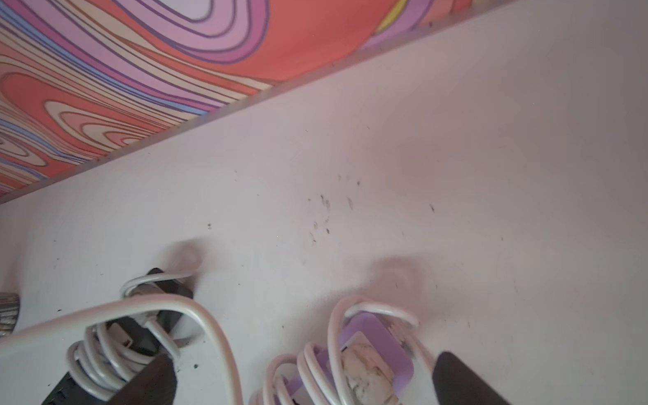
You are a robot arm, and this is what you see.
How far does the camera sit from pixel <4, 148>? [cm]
46.2 cm
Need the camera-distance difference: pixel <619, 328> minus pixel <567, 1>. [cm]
-8.8 cm
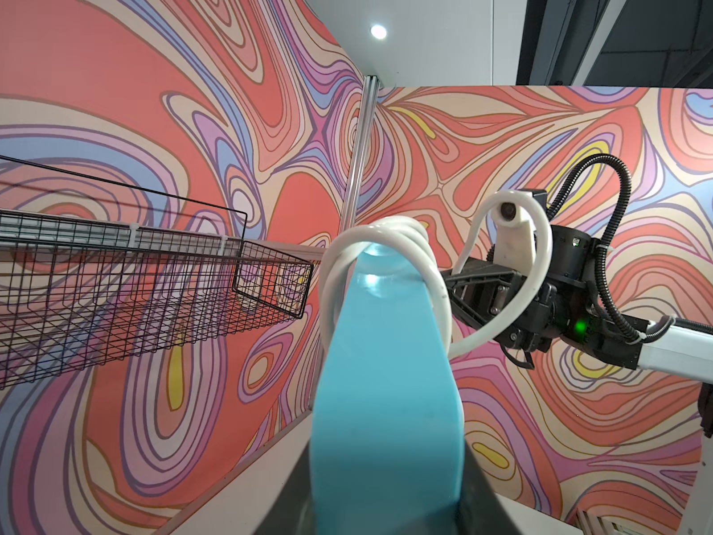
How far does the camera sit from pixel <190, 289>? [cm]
52.4 cm
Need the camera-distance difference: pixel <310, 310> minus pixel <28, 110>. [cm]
53.7 cm
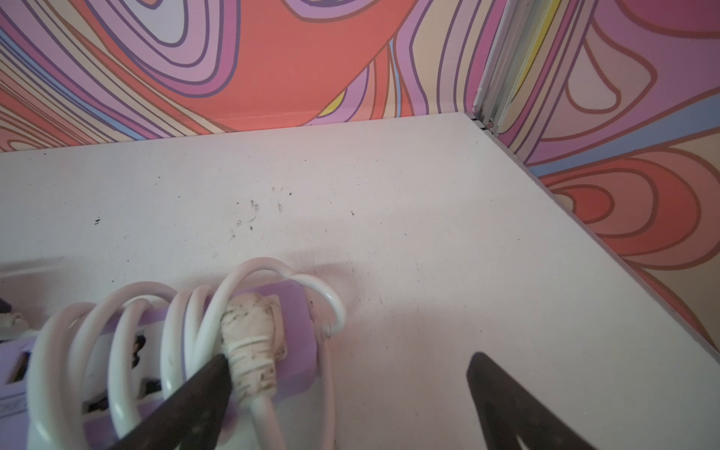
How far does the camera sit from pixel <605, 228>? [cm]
26.0 cm
